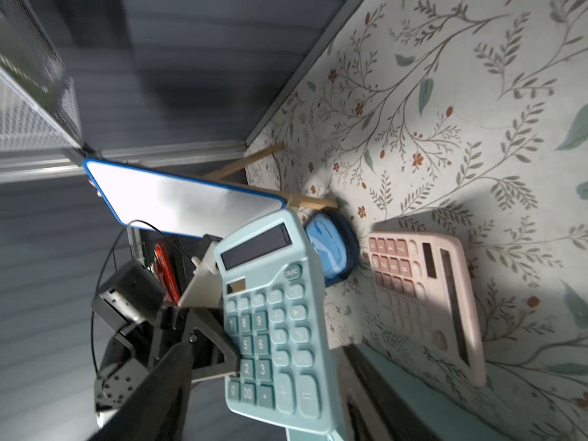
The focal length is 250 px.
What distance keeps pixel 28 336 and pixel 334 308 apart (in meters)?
0.77

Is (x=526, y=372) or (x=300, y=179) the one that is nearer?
(x=526, y=372)

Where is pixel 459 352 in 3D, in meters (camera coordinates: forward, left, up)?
(0.253, -0.152, -0.115)

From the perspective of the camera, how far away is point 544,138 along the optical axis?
197 millimetres

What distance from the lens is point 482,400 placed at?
0.28 metres

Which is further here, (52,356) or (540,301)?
(52,356)

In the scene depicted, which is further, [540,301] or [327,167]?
[327,167]

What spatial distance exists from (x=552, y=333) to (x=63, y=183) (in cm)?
93.1

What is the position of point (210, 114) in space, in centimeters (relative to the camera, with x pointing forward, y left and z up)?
(56.9, 20.3, 23.6)

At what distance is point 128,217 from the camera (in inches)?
17.56

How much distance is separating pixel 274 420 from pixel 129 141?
2.253 feet

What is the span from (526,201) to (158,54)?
45.8 centimetres

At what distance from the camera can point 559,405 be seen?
223mm

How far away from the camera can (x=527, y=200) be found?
8.32 inches

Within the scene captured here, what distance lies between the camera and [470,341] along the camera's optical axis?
0.22 m

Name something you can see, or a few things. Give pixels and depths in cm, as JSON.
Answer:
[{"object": "pink calculator", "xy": [428, 298], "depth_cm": 27.6}]

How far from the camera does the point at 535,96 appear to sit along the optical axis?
19.6 cm

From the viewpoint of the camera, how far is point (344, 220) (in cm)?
39.6
